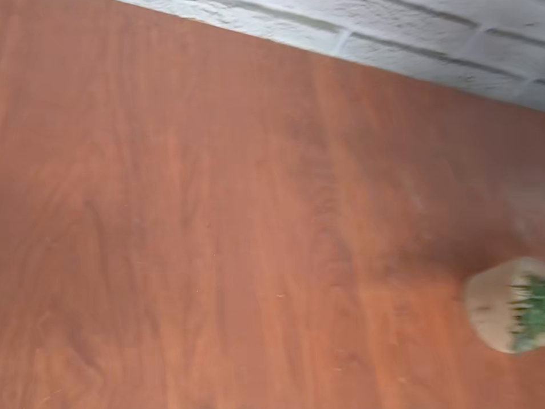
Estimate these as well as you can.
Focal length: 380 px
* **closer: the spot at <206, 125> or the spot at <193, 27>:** the spot at <206, 125>
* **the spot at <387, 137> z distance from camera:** 494 mm
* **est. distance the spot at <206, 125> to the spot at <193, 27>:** 132 mm
